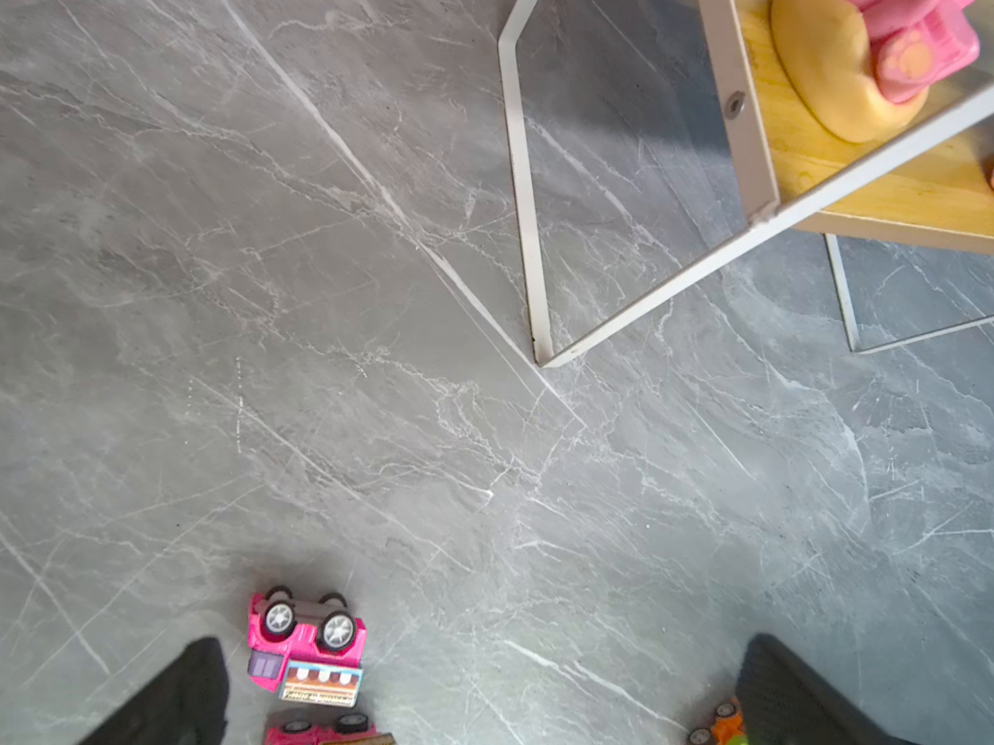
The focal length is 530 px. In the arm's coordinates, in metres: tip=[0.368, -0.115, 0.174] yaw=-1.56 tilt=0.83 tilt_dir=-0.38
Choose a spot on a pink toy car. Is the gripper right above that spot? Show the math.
Pink toy car: pixel (305, 637)
Spot straight below the gripper: (344, 587)
Gap right in the image ≈ -0.017 m
Gap up in the image ≈ -0.014 m
Image right, in the arm's axes = (cos(yaw), sin(yaw)) = (cos(-1.56), sin(-1.56)) = (0.011, -1.000)
Image up, in the arm's axes = (-sin(yaw), cos(yaw)) = (1.000, 0.011)
Move = gap right × image right + gap up × image up = -0.017 × (0.011, -1.000) + (-0.014) × (1.000, 0.011) = (-0.014, 0.017) m
Target = tip + move = (0.368, -0.115) + (-0.014, 0.017) = (0.354, -0.098) m
Distance to move = √((-0.014)² + 0.017²) = 0.022 m
Lined up (within 0.02 m)? 0.022 ≥ 0.02, so no
